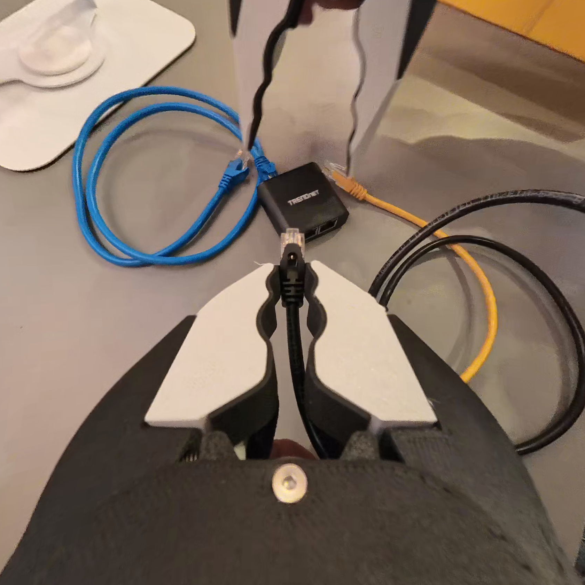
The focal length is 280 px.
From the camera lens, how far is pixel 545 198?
6.10 inches

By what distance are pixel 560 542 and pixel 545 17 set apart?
44.2cm

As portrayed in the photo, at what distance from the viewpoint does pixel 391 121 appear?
25.8 cm

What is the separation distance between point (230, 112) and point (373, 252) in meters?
0.174

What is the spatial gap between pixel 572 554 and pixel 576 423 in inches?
2.84

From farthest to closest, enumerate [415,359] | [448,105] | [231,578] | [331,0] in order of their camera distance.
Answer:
1. [448,105]
2. [331,0]
3. [415,359]
4. [231,578]

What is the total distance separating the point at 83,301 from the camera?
0.652 feet

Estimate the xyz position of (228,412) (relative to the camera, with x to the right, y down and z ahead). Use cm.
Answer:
(-1.5, 2.8, 6.5)

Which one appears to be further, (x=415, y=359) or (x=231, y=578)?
(x=415, y=359)

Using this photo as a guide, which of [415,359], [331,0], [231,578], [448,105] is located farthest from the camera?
[448,105]

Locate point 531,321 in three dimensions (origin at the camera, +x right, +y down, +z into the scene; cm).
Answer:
(17.4, 2.1, 20.5)

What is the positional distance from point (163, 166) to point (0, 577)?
0.827 feet

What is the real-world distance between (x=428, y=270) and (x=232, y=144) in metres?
0.196

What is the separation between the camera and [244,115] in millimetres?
188

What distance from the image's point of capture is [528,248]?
22.3 cm

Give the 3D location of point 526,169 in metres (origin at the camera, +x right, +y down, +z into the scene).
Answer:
(0.205, -0.108, 0.246)

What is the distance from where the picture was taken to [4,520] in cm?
15.9

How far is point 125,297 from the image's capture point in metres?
0.201

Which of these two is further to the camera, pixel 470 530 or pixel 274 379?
pixel 274 379

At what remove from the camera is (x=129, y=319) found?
19.6cm

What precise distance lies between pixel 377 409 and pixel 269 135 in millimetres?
251

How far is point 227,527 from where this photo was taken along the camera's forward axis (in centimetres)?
4.4

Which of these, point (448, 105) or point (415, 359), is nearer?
point (415, 359)
